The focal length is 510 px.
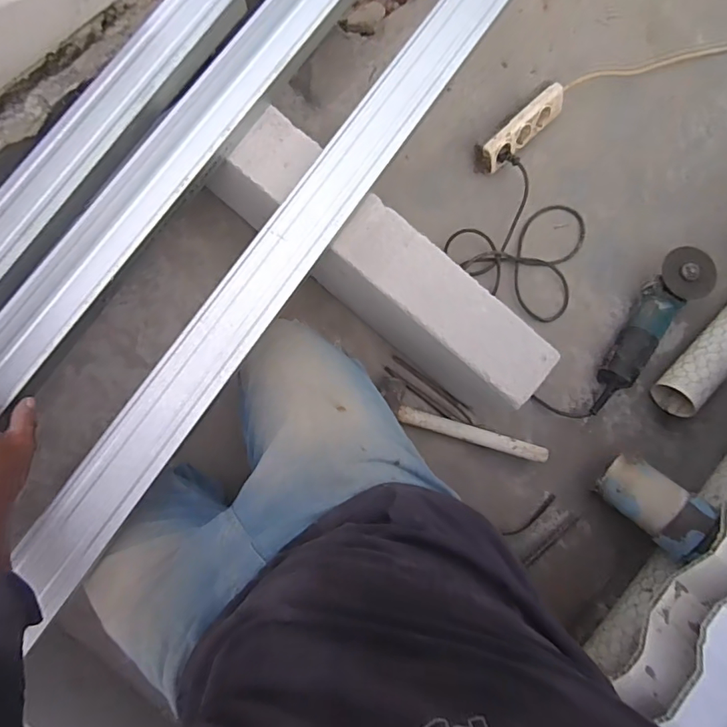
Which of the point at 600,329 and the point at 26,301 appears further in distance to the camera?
the point at 600,329

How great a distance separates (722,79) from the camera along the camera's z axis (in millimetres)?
1008

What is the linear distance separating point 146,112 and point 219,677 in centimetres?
62.2

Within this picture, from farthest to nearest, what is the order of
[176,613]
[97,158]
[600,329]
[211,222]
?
[600,329], [211,222], [97,158], [176,613]

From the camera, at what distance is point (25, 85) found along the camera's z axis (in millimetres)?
641

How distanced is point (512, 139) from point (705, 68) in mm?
480

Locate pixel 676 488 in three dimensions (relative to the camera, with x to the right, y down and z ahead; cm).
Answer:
(46.8, 18.7, 76.3)

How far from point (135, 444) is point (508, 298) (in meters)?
0.644

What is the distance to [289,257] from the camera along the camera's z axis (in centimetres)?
62.0

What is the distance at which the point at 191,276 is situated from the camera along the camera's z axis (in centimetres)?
84.6

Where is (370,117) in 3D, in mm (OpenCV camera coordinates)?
(9, -315, 654)

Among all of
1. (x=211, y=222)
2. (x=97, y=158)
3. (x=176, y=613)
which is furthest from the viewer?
(x=211, y=222)

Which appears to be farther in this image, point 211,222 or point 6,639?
point 211,222

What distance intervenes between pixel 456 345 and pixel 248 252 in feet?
0.971

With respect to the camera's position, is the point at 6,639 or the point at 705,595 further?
the point at 705,595

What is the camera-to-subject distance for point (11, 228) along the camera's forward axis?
590 millimetres

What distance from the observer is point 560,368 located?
91.5 centimetres

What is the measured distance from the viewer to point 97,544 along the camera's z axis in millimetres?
556

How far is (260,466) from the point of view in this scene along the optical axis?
606 mm

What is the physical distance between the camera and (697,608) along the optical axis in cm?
55.0

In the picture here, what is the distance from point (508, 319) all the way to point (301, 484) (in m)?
0.354

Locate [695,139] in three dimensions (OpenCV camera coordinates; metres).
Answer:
(0.648, -0.436, 0.997)

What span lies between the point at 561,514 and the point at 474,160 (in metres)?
0.633
